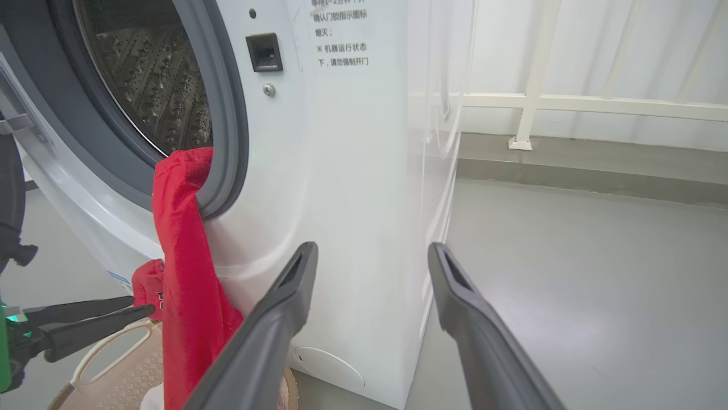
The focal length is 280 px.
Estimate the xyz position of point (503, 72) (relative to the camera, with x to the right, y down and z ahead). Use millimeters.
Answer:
(446, -414, 848)

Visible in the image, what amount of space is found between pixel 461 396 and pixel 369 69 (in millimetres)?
452

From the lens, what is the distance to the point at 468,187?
892mm

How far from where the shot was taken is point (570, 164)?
31.88 inches

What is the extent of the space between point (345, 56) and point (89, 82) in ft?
1.343

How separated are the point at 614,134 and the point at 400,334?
3.549ft

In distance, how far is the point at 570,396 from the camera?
380 millimetres

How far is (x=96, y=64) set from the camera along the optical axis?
0.347 meters

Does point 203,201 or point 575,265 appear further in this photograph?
point 575,265

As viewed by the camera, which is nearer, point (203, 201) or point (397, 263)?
point (397, 263)

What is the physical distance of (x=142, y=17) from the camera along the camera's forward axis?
44.1cm

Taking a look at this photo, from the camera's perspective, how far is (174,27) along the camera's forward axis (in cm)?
50.0

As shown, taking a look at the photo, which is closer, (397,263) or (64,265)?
(397,263)

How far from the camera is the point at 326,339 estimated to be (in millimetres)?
302

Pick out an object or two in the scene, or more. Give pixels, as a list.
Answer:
- grey rubber ring [227, 114]

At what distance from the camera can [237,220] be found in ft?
0.930

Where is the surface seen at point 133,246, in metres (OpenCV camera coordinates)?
(-0.317, 0.057, 0.382)

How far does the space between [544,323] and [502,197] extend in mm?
424
